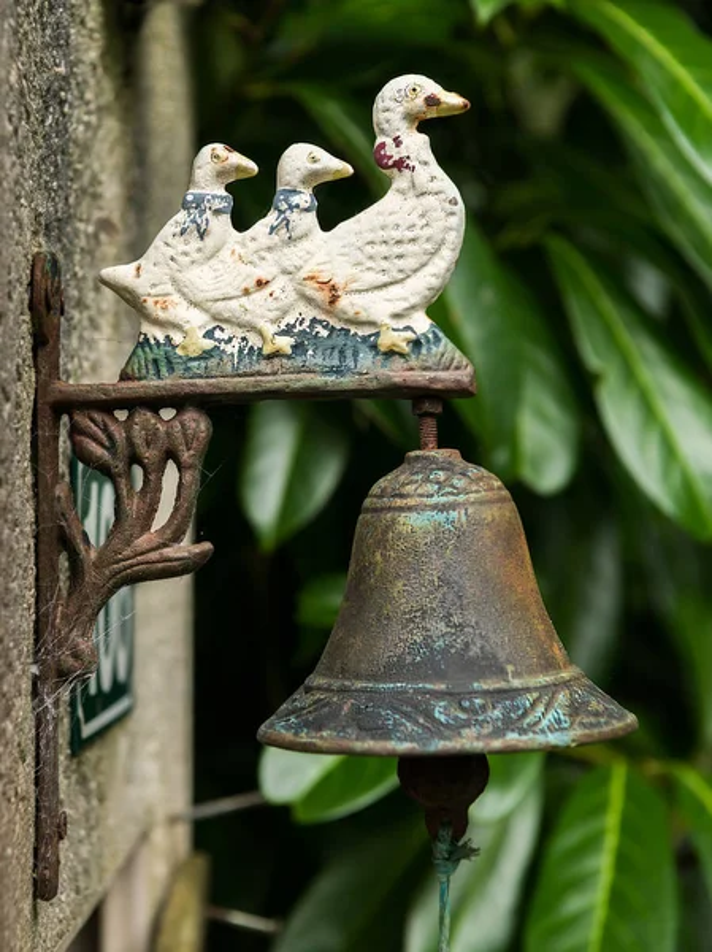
The estimated depth of the bronze bell at 443,633 from the camera is 66.3 cm.
Seen from the camera, the painted base plate lies at a depth of 67.2 cm.
The cast iron bracket at 130,502 is at a depth of 68.1 cm.
In the real scene, the white duck figurine at 395,224 and the painted base plate at 311,359 are separated by 4.7 cm, point to point.
Measured from the camera, the white duck figurine at 395,224 is 67.5 cm away.
The camera's distance to the spot at pixel 414,743 comes out to 63.6 cm.
Judging by eye, the spot at pixel 30,395 is 67.2 cm from the camera.
distance from the spot at pixel 414,743 to the cast iron bracket at 130,502 is roughly 11.6 cm
